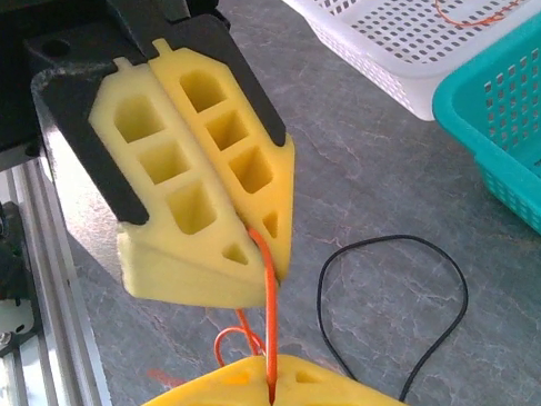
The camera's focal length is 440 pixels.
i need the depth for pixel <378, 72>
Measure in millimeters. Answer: Roughly 398 mm.
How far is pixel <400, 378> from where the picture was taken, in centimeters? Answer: Roughly 30.8 cm.
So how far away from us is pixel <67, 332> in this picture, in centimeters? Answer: Roughly 42.4 cm.
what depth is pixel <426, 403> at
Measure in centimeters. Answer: Roughly 29.5 cm.
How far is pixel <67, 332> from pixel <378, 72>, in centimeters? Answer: Roughly 38.7 cm.
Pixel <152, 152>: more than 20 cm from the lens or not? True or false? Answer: False.
